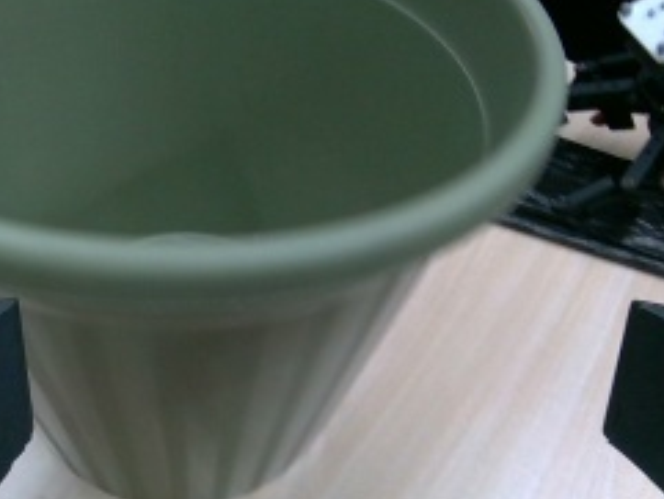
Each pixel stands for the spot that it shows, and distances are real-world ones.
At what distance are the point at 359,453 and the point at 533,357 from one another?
4.87 inches

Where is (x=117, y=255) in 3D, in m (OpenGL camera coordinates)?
(-0.041, -0.001, -0.109)

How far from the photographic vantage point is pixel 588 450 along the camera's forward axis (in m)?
0.322

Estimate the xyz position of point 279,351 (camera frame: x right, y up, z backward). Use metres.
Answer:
(-0.014, -0.027, -0.158)

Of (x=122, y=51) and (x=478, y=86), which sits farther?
(x=122, y=51)

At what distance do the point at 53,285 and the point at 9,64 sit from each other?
17.3 cm

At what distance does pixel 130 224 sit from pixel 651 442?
0.279 m

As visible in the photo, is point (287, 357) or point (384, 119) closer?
point (287, 357)

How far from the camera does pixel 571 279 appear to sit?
0.403 metres

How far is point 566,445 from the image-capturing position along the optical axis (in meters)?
0.321

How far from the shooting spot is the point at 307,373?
0.179 meters

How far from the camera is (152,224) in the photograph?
12.64 inches

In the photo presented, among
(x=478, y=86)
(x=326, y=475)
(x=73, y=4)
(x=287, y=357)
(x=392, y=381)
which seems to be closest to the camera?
(x=287, y=357)

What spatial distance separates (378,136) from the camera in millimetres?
260

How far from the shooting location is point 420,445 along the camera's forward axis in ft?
1.001

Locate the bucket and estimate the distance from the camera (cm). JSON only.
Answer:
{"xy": [152, 197], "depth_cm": 31.3}

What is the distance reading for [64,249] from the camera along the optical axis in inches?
4.28

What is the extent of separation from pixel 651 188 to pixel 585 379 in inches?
5.25
